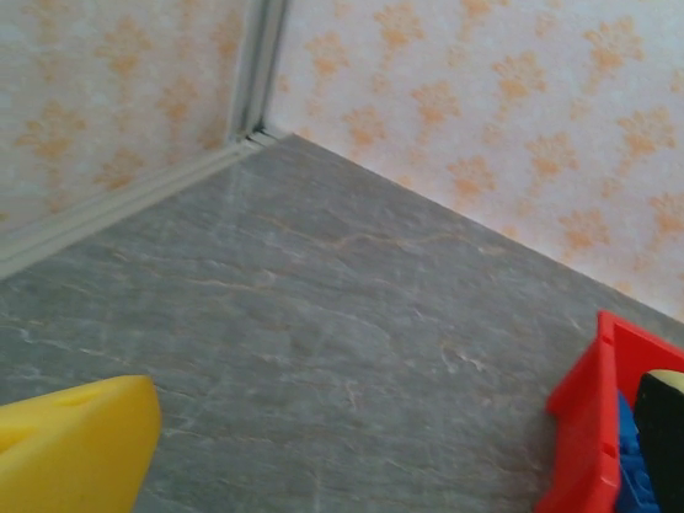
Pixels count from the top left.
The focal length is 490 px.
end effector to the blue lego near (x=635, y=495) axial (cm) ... 11.9
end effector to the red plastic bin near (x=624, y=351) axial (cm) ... 19.4
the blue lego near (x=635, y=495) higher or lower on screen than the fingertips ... lower
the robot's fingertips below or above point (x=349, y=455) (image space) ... above
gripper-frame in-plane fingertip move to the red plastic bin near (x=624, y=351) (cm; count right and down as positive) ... +16.0, +15.5
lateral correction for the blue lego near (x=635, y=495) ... right
